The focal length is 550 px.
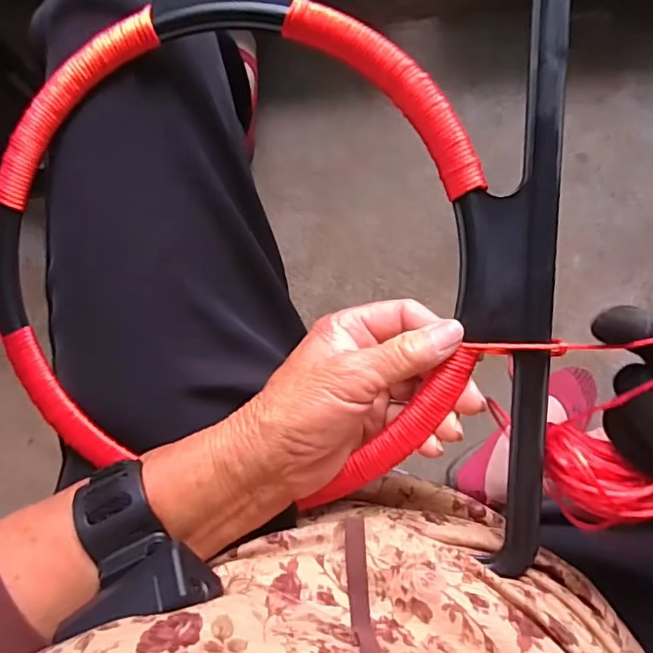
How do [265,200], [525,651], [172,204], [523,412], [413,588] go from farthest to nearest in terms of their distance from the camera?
[265,200]
[172,204]
[523,412]
[413,588]
[525,651]

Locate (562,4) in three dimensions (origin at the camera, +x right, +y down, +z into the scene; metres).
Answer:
(0.106, -0.145, 0.253)

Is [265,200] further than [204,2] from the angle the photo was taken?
Yes

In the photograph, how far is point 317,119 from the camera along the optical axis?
0.798 meters

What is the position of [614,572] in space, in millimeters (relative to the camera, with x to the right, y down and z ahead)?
(175, 150, 335)

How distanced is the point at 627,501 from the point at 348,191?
63.0 centimetres

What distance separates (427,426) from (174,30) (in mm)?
246

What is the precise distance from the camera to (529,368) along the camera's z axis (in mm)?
273

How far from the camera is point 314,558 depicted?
0.266 m

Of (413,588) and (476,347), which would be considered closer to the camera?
(413,588)

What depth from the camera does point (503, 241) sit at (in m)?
0.270

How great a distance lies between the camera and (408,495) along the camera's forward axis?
1.106ft

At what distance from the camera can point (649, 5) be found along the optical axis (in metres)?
0.806

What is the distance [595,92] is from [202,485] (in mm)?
814

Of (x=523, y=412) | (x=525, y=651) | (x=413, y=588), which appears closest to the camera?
(x=525, y=651)

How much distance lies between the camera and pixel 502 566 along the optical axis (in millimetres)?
282

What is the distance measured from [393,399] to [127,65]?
0.760ft

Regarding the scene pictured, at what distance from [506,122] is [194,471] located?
711 millimetres

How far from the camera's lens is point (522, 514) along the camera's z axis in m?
0.281

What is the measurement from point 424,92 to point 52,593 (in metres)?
0.292

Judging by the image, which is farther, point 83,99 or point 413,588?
point 83,99

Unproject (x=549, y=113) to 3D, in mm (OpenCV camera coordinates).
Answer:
(103, -98, 257)

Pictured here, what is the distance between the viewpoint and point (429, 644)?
0.764 ft
